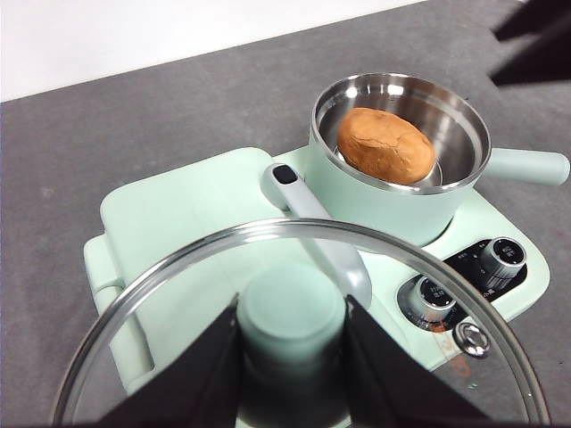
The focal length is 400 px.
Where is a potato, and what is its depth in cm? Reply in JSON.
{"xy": [385, 145], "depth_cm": 35.5}
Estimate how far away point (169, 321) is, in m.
0.290
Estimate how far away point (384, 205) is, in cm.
32.7
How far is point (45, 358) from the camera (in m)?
0.351
